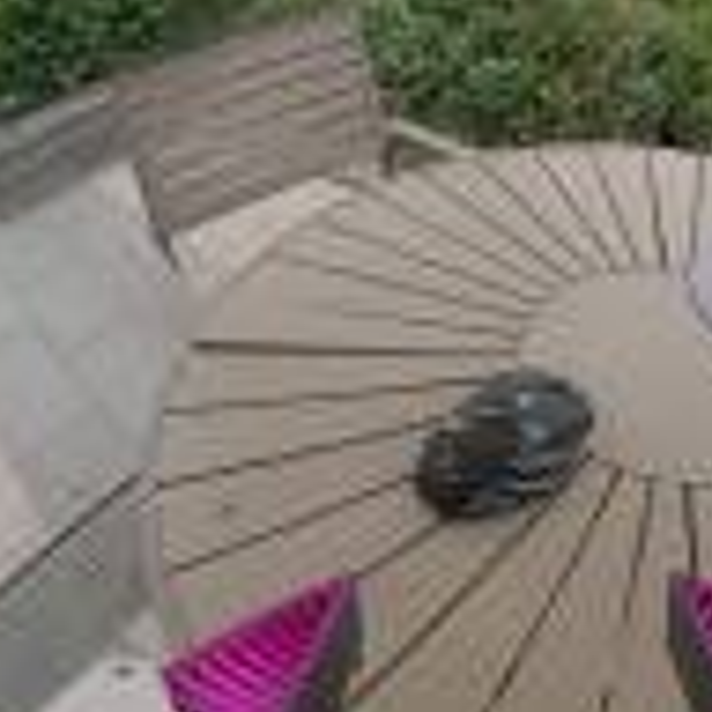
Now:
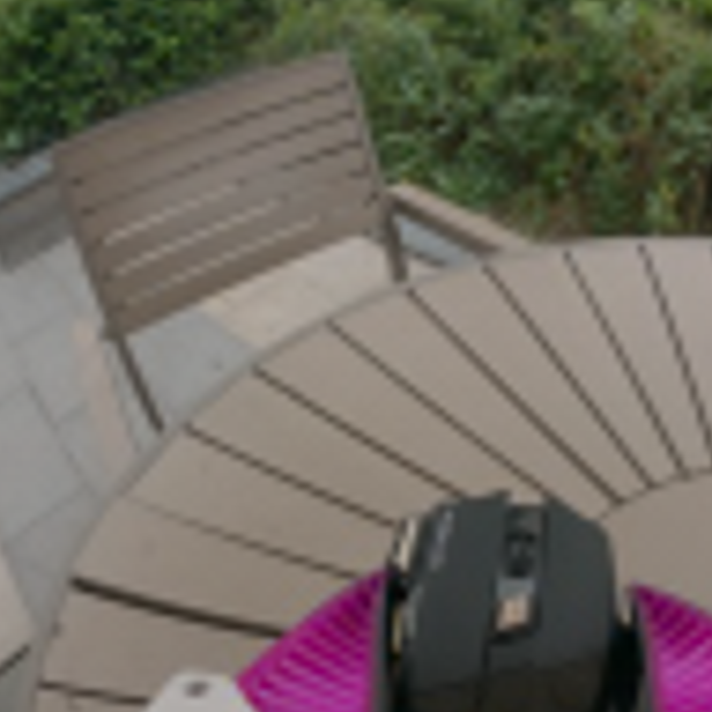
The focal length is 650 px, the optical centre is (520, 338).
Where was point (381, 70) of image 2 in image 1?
[362, 34]
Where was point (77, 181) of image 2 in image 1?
[136, 109]
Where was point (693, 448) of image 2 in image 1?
[621, 256]
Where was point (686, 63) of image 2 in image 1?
[640, 30]
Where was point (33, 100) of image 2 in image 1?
[28, 63]
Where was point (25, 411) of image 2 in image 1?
[32, 346]
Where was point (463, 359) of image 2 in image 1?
[465, 210]
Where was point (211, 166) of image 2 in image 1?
[243, 101]
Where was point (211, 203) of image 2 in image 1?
[242, 131]
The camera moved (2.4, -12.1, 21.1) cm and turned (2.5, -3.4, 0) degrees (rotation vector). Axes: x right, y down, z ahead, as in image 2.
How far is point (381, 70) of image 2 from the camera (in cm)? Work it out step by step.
Same point in image 1: (362, 34)
Lens distortion: too large to triangulate
Depth: about 227.2 cm
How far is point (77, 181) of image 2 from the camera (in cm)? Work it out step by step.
Same point in image 1: (136, 109)
Lens distortion: too large to triangulate
Depth: about 72.2 cm
